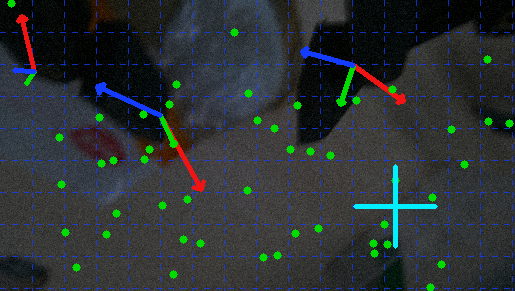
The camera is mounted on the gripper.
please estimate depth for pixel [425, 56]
The depth is 245 mm.
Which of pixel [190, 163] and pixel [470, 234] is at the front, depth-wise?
Pixel [190, 163] is nearer the lens.
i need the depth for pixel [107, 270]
Around 260 mm.
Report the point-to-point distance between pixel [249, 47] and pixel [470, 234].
Close to 388 mm.
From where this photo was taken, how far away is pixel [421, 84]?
256 mm from the camera.
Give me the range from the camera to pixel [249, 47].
Approximately 168 mm.
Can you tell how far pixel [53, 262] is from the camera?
It's 241 mm away.
